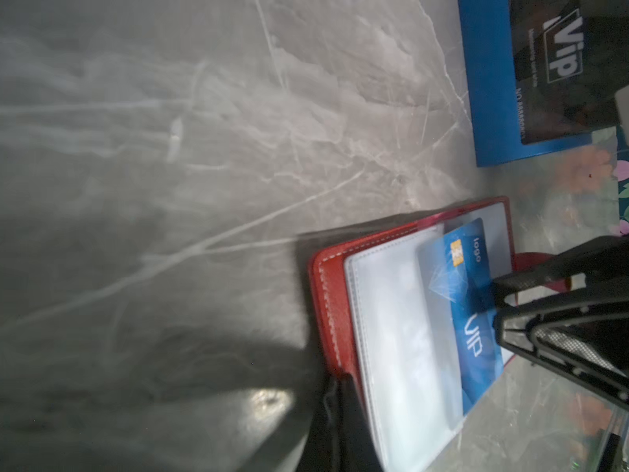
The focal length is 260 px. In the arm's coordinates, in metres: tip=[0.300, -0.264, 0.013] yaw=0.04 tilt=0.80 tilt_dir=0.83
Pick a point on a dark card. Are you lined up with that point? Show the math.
Dark card: at (571, 61)
Where the gripper would land if it went straight down: (341, 383)
Error right in the picture ~ 0.120 m
Error up in the picture ~ 0.140 m
Picture right, in the arm's axes = (cos(yaw), sin(yaw)) = (cos(0.04), sin(0.04)) = (0.999, 0.040)
Picture up, in the arm's axes = (-sin(yaw), cos(yaw)) = (-0.040, 0.999)
Move = error right * picture right + error up * picture up = 0.120 * (0.999, 0.040) + 0.140 * (-0.040, 0.999) = (0.114, 0.145) m
Target = tip + move = (0.300, -0.264) + (0.114, 0.145) = (0.414, -0.119) m
Distance to move = sqrt(0.114**2 + 0.145**2) = 0.184 m
Lined up (within 0.02 m)? 0.184 >= 0.02, so no
